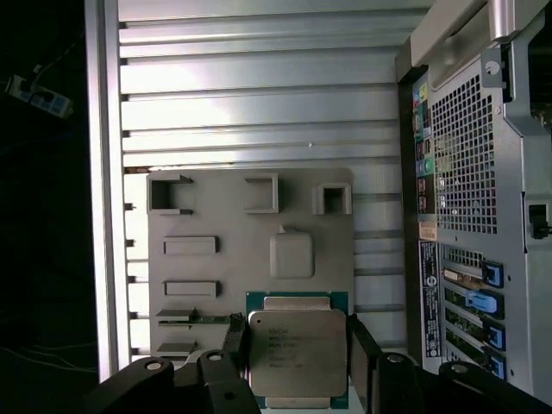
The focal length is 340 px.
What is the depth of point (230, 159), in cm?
36.9
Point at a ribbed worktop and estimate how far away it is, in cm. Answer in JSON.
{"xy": [260, 86], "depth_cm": 36.7}
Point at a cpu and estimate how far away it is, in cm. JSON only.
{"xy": [297, 352], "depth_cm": 14.9}
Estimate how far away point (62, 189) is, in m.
1.197
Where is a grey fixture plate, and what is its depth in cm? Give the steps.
Location: (216, 224)
Opposite edges: (149, 263), (353, 259)
Apparent size = √((353 - 149)² + (263 - 259)²) = 204 px
Actual size ≈ 21.7 cm
Depth = focal length × actual size / apparent size = 340 × 21.7 / 204 = 36.2 cm
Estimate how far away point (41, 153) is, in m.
1.194
